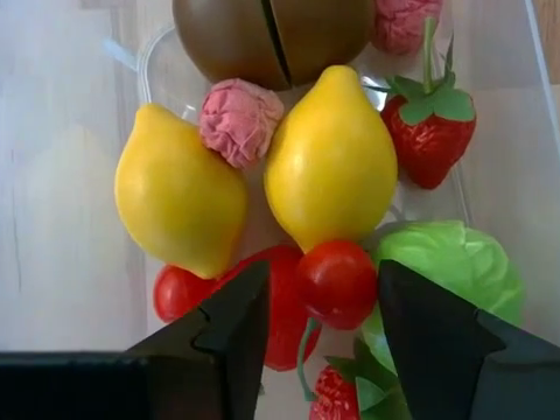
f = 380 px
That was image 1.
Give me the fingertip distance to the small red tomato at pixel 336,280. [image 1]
9 mm
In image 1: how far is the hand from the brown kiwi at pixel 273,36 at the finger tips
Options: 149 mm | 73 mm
73 mm
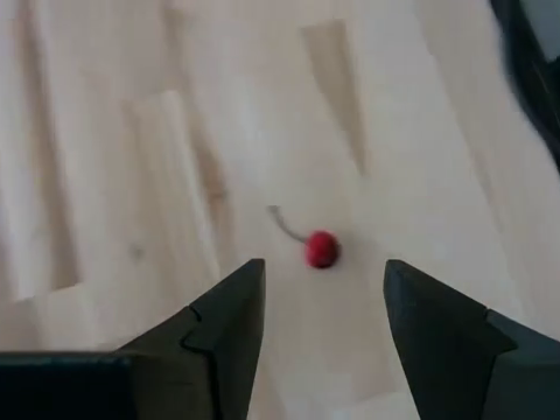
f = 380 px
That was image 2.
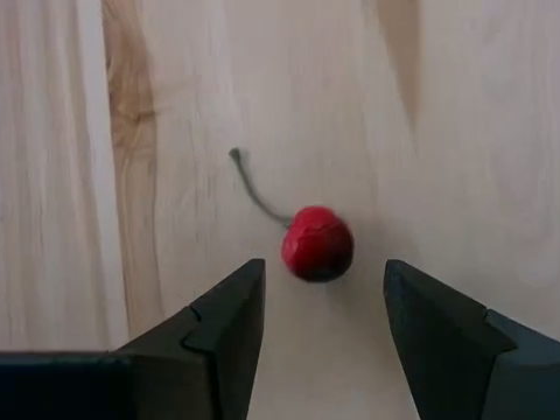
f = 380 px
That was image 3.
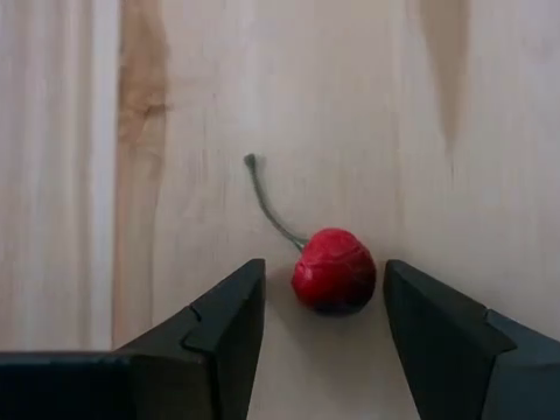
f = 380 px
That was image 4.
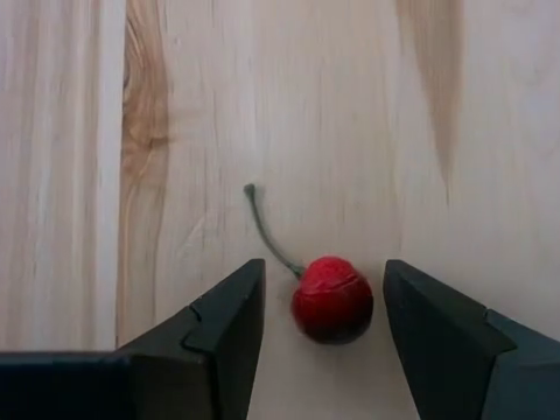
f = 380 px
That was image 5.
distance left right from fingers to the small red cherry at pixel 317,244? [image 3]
Left: 4 mm
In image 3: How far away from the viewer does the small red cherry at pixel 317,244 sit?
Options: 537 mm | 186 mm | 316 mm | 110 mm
110 mm
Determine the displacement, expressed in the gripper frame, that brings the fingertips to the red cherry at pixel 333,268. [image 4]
Left: 1 mm; up: 7 mm; back: 7 mm
